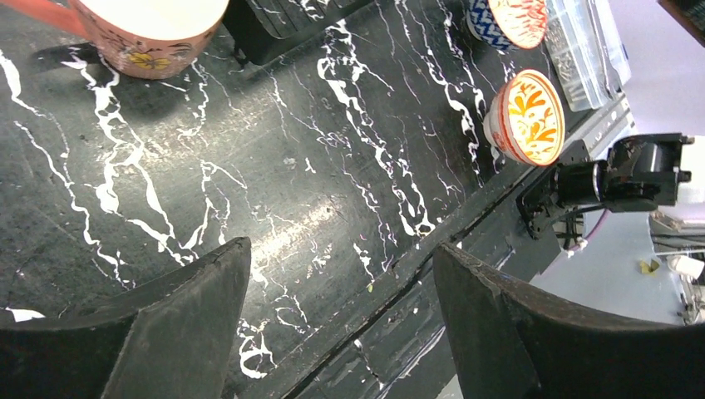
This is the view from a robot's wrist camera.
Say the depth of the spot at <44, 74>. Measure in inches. 9.4 inches
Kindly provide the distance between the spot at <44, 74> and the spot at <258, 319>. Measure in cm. 23.3 centimeters
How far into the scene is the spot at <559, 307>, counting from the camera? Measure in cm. 7.8 centimeters
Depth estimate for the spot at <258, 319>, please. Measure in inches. 11.9 inches
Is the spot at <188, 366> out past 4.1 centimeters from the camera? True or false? true
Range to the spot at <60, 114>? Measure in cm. 24.1 centimeters
